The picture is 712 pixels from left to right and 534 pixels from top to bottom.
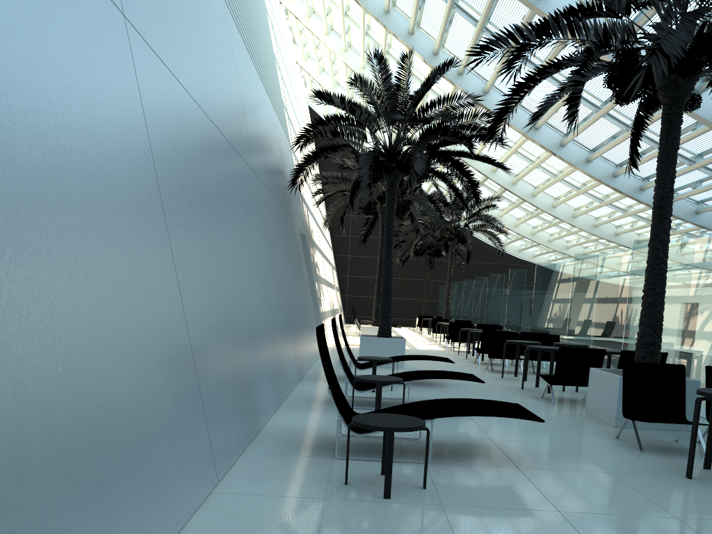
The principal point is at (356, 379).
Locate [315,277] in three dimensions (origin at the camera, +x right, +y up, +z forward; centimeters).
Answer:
(-122, 306, 1816)

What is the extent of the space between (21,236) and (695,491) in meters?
5.01

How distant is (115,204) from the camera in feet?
11.0

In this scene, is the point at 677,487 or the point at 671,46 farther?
the point at 671,46

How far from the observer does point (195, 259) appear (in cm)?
488

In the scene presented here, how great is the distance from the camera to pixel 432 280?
37890 mm

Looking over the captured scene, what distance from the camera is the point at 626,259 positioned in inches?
451

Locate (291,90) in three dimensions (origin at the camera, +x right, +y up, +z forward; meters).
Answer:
(-2.34, 10.54, 22.06)

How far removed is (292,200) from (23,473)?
44.0ft

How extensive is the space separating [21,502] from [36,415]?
340mm

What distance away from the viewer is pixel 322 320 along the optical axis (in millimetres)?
18370

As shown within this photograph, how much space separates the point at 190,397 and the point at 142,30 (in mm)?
2738

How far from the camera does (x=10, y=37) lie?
99.4 inches

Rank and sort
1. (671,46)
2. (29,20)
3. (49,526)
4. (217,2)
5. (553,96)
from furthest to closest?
(553,96) → (217,2) → (671,46) → (29,20) → (49,526)

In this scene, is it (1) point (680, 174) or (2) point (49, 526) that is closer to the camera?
(2) point (49, 526)

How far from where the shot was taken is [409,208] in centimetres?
1864

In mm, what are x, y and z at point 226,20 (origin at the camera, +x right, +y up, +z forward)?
(-1865, 5167, 8718)

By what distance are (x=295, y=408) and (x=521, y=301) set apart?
12674 mm

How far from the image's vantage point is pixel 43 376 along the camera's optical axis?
2.35m

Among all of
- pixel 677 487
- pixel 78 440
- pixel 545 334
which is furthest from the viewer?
pixel 545 334

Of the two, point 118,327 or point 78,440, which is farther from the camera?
point 118,327

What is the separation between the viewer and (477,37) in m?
15.9

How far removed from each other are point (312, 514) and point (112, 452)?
4.88ft
